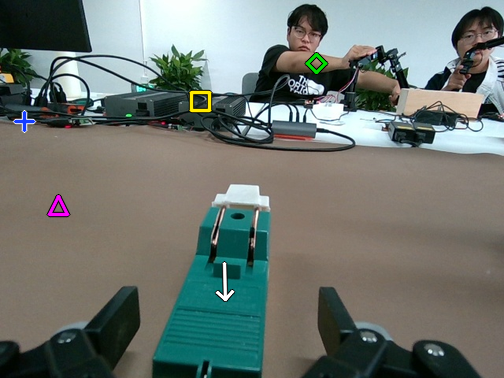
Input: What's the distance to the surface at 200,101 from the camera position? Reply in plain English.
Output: The camera is separated from the surface at 200,101 by 70.3 centimeters.
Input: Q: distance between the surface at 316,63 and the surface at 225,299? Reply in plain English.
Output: The Euclidean distance from the surface at 316,63 to the surface at 225,299 measures 148.6 centimeters.
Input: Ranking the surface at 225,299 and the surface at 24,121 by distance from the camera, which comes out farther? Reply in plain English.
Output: Checking the surface at 225,299 against the surface at 24,121, the farther from the camera turns out to be the surface at 24,121.
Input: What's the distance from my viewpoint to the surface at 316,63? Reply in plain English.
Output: The surface at 316,63 has a depth from the camera of 144.2 centimeters.
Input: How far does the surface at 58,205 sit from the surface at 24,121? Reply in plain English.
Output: As the crow flies, the surface at 24,121 to the surface at 58,205 is 48.8 centimeters.
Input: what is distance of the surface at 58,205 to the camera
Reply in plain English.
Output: The camera is separated from the surface at 58,205 by 29.8 centimeters.
